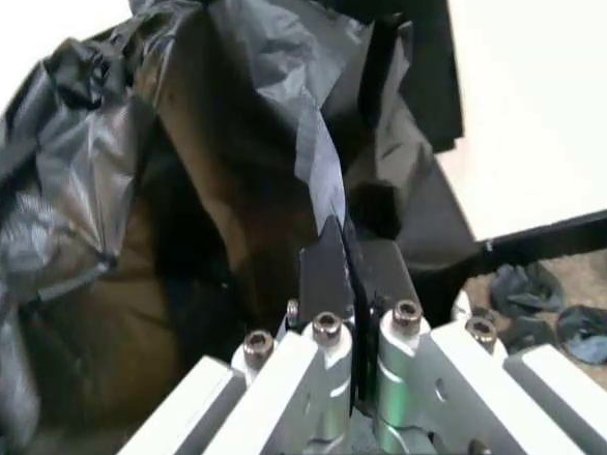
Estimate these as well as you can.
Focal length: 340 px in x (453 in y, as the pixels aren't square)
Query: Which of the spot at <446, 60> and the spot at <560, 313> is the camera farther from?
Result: spot at <560, 313>
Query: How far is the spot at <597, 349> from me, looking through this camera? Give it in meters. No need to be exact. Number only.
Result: 0.40
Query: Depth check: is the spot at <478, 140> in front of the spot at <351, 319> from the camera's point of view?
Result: No
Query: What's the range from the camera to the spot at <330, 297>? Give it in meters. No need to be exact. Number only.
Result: 0.10
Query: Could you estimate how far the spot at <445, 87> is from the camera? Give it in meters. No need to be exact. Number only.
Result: 0.35
